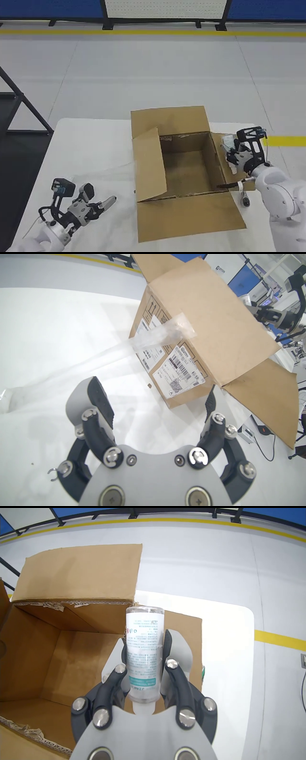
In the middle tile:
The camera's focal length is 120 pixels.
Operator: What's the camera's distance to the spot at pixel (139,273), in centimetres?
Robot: Roughly 183.4 centimeters
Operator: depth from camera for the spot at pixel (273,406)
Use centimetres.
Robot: Roughly 16.4 centimeters
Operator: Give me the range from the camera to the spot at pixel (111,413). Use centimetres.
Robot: Roughly 11.2 centimeters
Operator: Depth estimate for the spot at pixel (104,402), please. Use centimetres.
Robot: Roughly 10.6 centimeters
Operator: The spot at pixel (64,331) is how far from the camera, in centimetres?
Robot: Roughly 26.5 centimeters
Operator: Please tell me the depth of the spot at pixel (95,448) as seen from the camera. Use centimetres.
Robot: Roughly 6.6 centimeters
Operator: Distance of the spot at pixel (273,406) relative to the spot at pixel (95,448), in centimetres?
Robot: Roughly 23.7 centimeters
